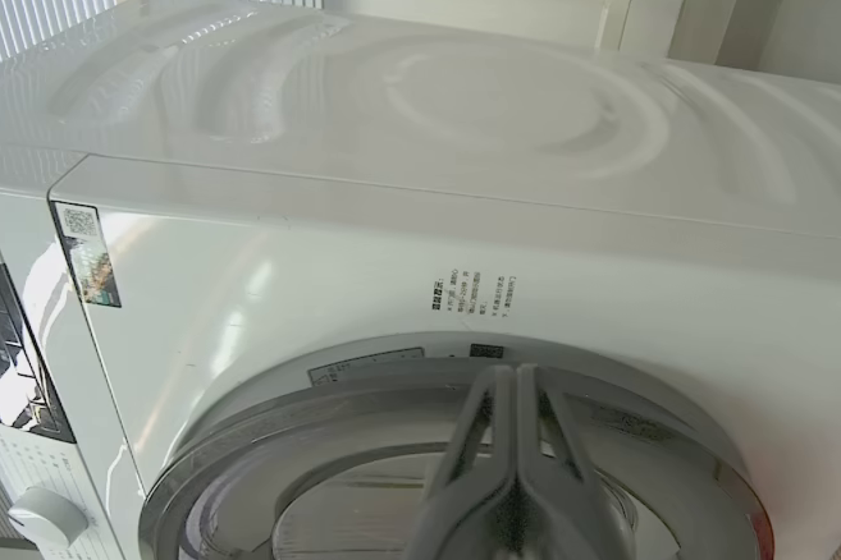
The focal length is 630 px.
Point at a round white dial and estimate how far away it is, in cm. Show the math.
Position in the image: (50, 522)
Edge pixels: (22, 494), (71, 542)
Span in the image = sqrt((71 - 22)^2 + (542 - 494)^2) = 69 px
True span ≈ 5.6 cm
Distance from the camera = focal length * true span / span in the image = 630 * 5.6 / 69 = 51.1 cm
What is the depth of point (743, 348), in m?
0.397
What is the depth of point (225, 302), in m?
0.379
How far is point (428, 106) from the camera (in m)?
0.506
